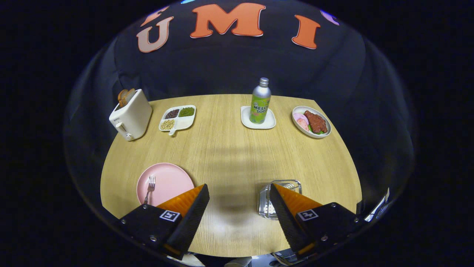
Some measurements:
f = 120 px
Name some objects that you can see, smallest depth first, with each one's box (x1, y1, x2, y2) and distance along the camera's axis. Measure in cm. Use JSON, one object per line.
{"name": "silver fork", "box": [144, 176, 155, 204], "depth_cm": 26.1}
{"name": "pink plate", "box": [137, 163, 194, 206], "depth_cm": 28.8}
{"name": "green soda bottle", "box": [250, 78, 271, 124], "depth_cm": 34.0}
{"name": "brown meat", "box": [304, 110, 327, 133], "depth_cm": 42.7}
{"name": "white divided dish", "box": [159, 105, 197, 136], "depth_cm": 43.0}
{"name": "white divided dish", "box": [240, 106, 276, 129], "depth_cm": 45.3}
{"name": "white bowl", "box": [291, 106, 332, 139], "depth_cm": 50.4}

